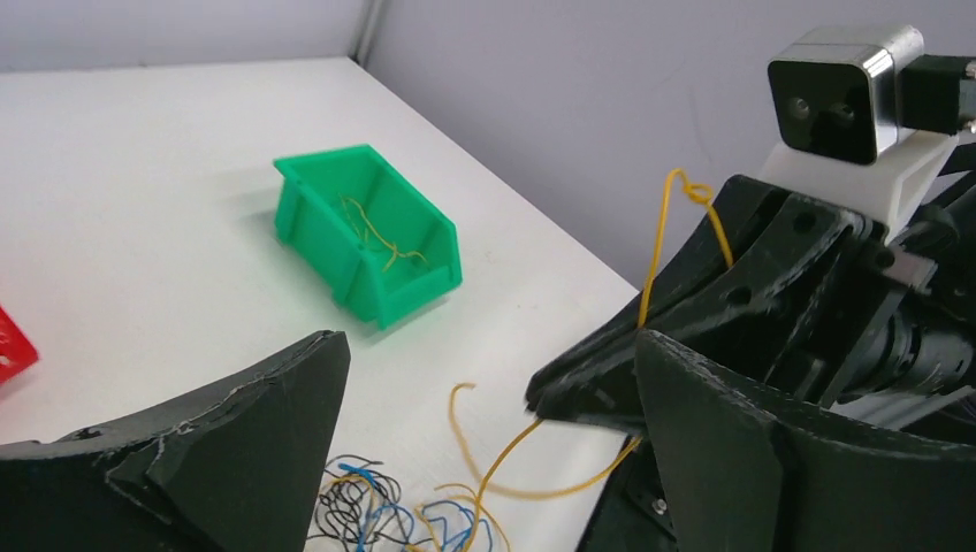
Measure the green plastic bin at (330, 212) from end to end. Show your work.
Real size: about 18.7 cm
Edge pixels: (300, 155), (428, 301)
Size in the image = sqrt((428 - 300)^2 + (301 - 155)^2) = 194 px
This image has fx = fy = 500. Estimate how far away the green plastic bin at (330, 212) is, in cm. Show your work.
Depth = focal length * real size / size in the image = 500 * 18.7 / 194 = 48.2 cm
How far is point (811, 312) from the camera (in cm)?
17.9
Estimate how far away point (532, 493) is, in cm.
43.5
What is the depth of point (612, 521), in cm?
45.2
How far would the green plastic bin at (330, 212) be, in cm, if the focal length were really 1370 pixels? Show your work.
Depth = focal length * real size / size in the image = 1370 * 18.7 / 194 = 132.1 cm
